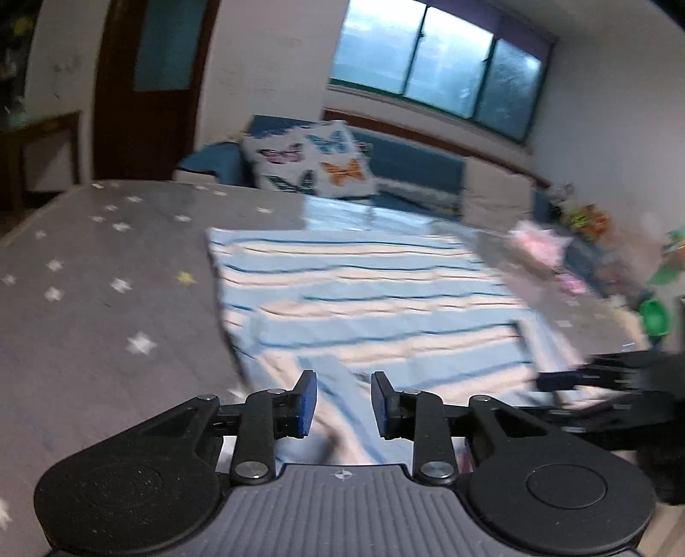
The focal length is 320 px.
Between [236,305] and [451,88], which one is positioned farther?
[451,88]

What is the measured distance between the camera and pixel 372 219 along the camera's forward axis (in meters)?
0.586

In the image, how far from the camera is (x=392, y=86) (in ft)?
7.514

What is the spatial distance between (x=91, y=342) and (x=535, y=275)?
71.9 centimetres

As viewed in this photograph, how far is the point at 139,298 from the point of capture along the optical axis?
10.97 inches

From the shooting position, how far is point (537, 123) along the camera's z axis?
2.405m

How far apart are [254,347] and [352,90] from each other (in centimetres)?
253.5

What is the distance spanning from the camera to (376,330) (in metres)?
0.318

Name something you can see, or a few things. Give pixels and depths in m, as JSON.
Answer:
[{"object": "striped cloth", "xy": [364, 296], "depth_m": 0.366}]

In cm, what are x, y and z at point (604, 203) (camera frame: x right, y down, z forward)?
(195.9, -74.5, 171.9)

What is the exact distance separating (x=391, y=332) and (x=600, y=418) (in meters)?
0.216

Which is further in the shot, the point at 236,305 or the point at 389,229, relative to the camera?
the point at 389,229

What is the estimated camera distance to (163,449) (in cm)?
6.1

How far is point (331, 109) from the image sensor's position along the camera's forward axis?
1963 millimetres

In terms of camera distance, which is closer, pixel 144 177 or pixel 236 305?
pixel 236 305

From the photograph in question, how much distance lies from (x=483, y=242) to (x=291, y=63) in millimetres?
1779

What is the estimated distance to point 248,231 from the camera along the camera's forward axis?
1.436 feet

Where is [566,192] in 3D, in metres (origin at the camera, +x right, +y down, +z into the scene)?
(1.820, -0.904, 2.044)
